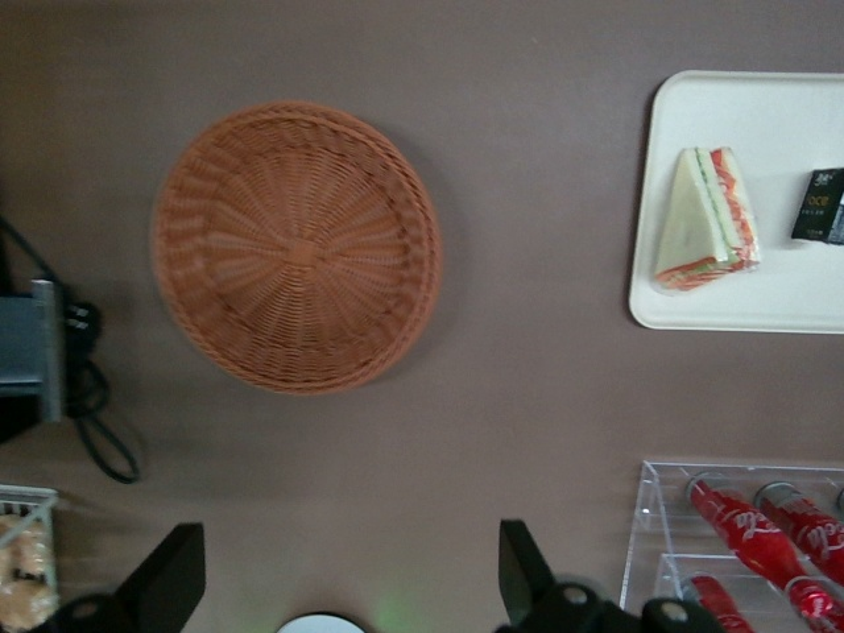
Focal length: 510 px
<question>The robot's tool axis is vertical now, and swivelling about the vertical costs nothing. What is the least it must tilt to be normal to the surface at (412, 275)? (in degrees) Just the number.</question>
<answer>47</answer>
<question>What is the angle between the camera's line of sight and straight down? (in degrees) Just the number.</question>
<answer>13</answer>
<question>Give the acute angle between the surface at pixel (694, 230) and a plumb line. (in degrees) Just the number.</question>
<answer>4</answer>
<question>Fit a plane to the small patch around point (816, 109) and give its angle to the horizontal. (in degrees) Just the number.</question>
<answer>0</answer>
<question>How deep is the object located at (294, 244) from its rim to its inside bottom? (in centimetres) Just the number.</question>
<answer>4.0</answer>
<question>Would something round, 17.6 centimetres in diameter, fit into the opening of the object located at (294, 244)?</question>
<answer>yep</answer>
